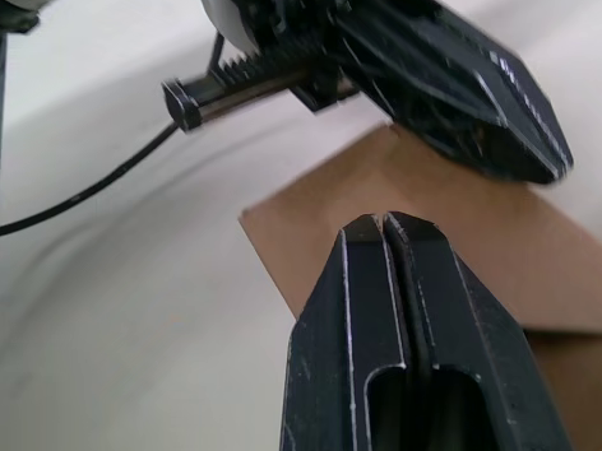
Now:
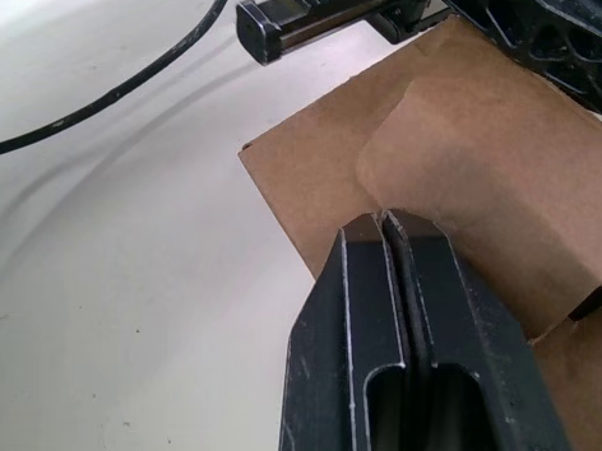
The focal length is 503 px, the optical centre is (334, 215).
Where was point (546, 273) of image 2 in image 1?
hidden
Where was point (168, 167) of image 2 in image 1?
[171, 234]
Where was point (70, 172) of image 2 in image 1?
[85, 240]
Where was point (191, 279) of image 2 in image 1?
[186, 336]
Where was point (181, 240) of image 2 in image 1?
[179, 300]
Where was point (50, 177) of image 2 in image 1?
[67, 245]
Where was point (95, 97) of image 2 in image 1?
[110, 173]
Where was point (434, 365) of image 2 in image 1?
on the gripper
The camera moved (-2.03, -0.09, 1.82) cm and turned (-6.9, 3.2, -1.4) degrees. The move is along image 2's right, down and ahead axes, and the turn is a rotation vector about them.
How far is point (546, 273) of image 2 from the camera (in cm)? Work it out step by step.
In image 1: hidden, so can't triangulate
Estimated depth: about 8.6 cm
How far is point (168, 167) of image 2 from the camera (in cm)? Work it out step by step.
In image 1: (171, 234)
Lens distortion: small
Without the rotation = (171, 234) rotated by (6.9, -3.2, 1.4) degrees = (139, 169)
Disparity in x = 139 - 168 = -29 px
Pixels from centre = 139 - 334 = -195 px
Depth = (focal length * move right - pixels from centre * move ahead) / disparity = (503 * (-2.03) - (-195) * 1.82) / (-29) = (-1021.09 - (-354.9)) / (-29) = -666.19 / (-29) = 23.0 cm
